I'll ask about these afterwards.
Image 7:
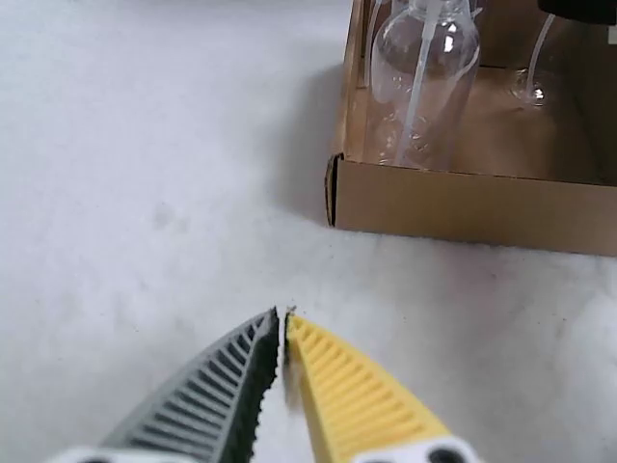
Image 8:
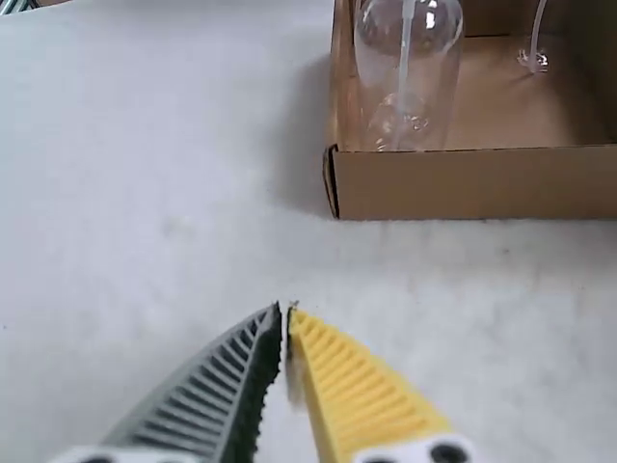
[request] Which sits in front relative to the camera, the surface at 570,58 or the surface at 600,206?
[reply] surface at 600,206
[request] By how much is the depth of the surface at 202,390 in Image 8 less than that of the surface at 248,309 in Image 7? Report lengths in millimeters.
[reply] 106
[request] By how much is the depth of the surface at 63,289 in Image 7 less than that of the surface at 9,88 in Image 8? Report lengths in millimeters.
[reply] 116
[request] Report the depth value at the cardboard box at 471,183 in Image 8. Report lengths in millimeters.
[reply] 188
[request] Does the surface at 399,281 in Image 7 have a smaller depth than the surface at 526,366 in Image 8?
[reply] no
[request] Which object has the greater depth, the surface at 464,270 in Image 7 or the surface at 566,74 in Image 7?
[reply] surface at 566,74 in Image 7
